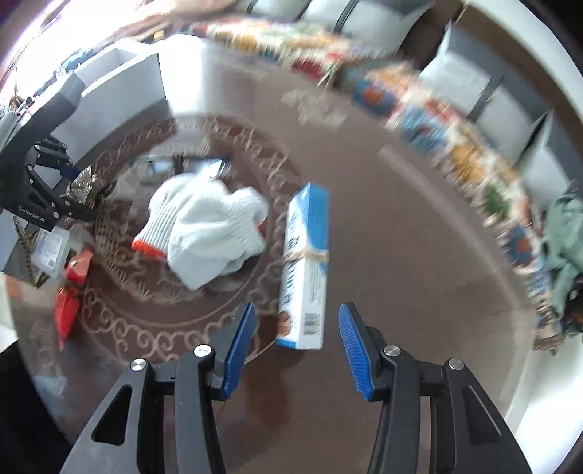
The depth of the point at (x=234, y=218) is 6.9 in.
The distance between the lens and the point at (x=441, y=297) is 9.2 in.
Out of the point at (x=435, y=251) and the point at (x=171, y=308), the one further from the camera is the point at (x=435, y=251).
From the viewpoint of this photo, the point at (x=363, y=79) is 20.4 in away.
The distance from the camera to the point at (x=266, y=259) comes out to 8.6 in.
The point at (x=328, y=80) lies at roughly 21.7 in from the camera.
